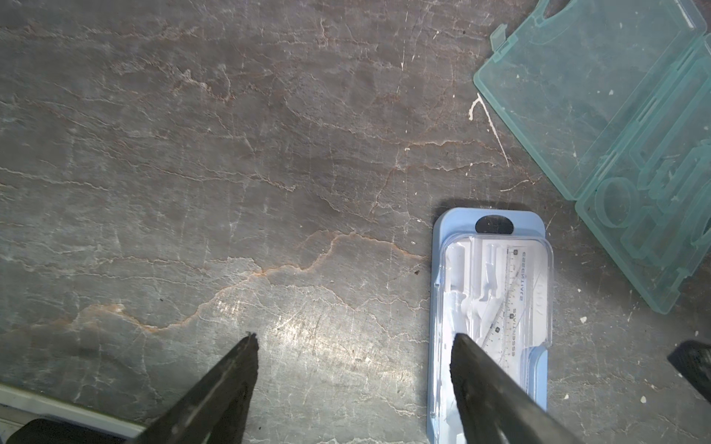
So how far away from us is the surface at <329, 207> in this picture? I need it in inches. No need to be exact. 8
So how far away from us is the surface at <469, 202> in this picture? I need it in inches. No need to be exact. 9
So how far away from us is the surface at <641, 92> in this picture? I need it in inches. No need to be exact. 10
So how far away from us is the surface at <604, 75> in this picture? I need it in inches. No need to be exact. 10
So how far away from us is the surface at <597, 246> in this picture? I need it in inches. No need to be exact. 10
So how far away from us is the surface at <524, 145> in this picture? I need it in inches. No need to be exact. 9
